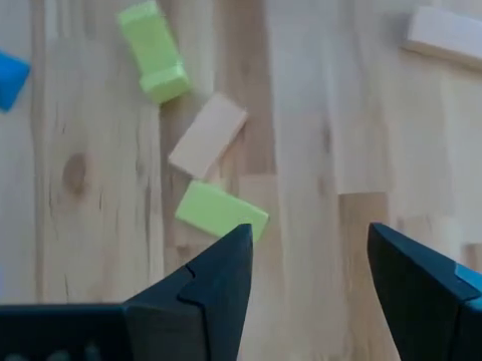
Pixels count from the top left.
open gripper how much for the tan block near column 208, row 135?
1) 55 millimeters
2) 33 millimeters
2)
Depth of the light green block near column 219, row 212 from the viewer?
1) 114 millimeters
2) 240 millimeters
2)
How far off is the tan block near column 208, row 135 from whoever took this picture?
1) 243 millimeters
2) 158 millimeters
3) 574 millimeters
4) 374 millimeters
1)
Tell me the actual length of the tan block near column 208, row 135.
1) 231 millimeters
2) 64 millimeters
3) 121 millimeters
2)
Between the light green block near column 219, row 212 and the tan block near column 208, row 135, what's the distance?
1) 29 millimeters
2) 115 millimeters
3) 57 millimeters
3)
